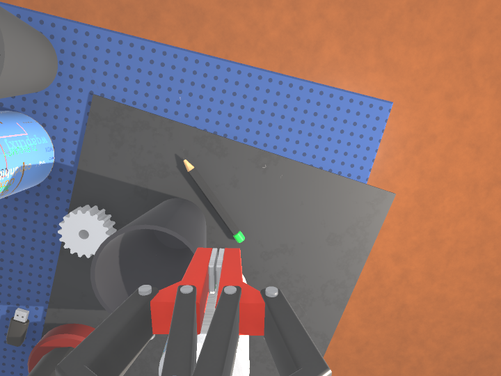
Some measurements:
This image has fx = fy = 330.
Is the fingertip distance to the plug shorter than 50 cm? yes
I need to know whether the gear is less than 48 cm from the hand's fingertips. yes
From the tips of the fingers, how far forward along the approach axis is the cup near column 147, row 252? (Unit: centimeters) approx. 13.6 cm
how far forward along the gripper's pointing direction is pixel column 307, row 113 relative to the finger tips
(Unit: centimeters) approx. 18.1 cm
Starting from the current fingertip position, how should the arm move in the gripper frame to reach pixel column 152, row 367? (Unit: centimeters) left by 9.7 cm, down by 22.5 cm, forward by 16.0 cm
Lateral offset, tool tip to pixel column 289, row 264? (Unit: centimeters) right by 5.7 cm
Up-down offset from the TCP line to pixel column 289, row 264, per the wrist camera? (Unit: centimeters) down by 9.9 cm
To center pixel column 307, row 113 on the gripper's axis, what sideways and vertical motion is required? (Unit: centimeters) right by 7.0 cm, up by 5.8 cm
